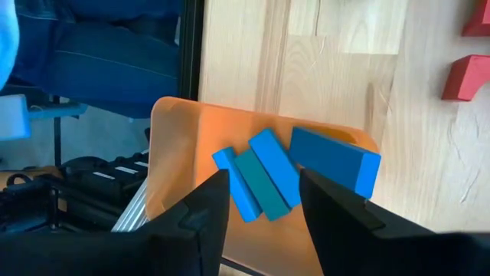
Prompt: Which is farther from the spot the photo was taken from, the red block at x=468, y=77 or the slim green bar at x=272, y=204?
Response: The slim green bar.

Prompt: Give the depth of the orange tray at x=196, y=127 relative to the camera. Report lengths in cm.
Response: 28.1 cm.

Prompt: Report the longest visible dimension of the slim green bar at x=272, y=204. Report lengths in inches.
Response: 2.8 in.

